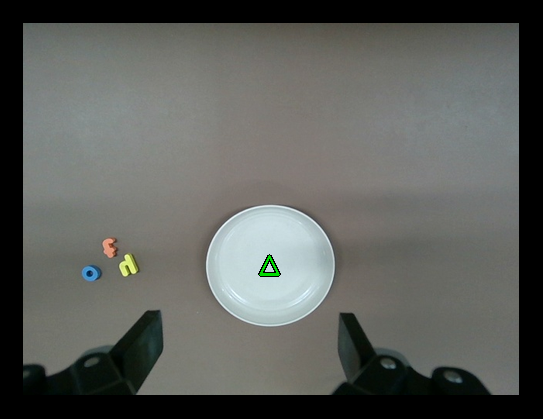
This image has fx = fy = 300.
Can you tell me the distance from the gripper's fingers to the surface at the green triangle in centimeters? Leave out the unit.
32
